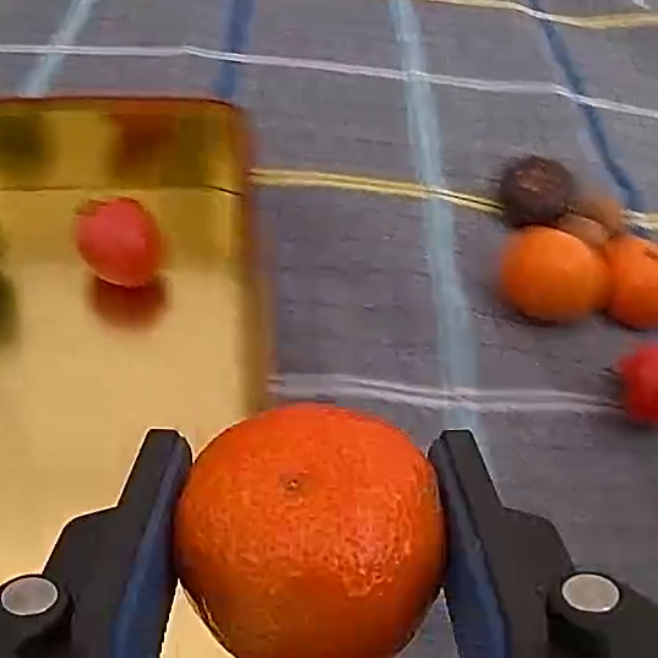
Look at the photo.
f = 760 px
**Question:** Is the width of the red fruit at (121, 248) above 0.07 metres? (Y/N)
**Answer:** N

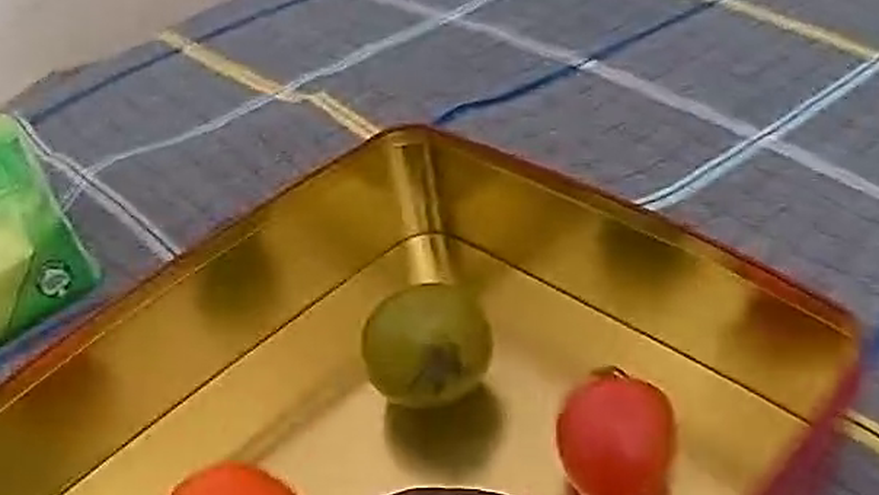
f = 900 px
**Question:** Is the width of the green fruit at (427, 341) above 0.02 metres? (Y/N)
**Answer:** Y

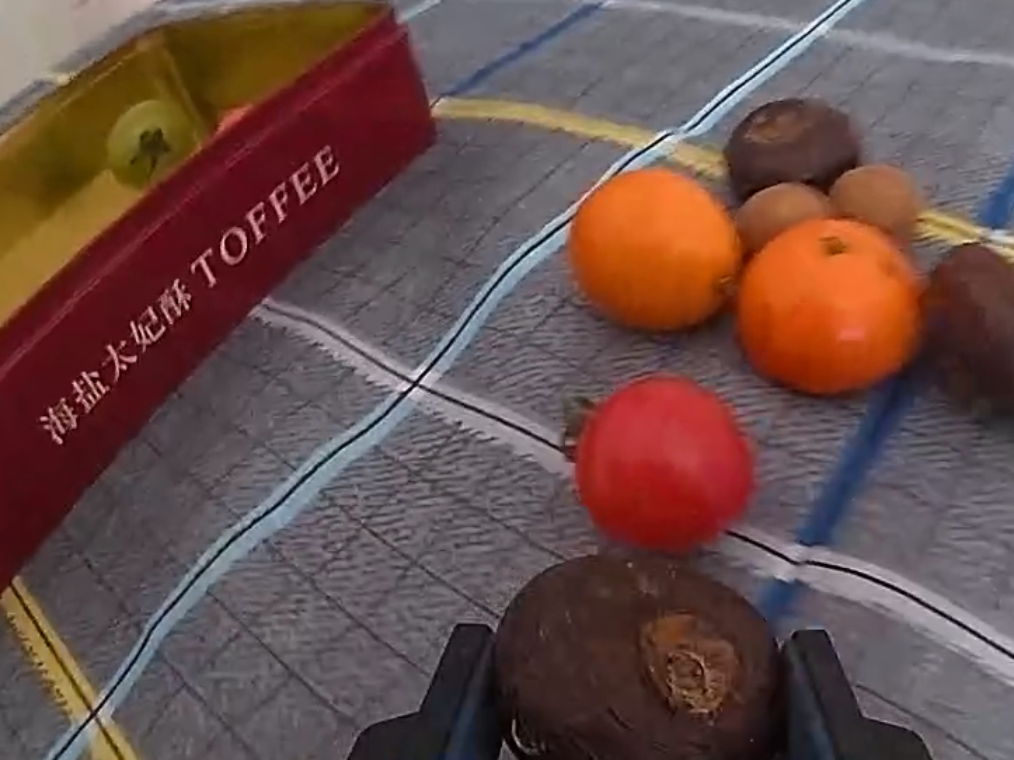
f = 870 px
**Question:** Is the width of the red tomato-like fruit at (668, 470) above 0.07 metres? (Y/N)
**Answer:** N

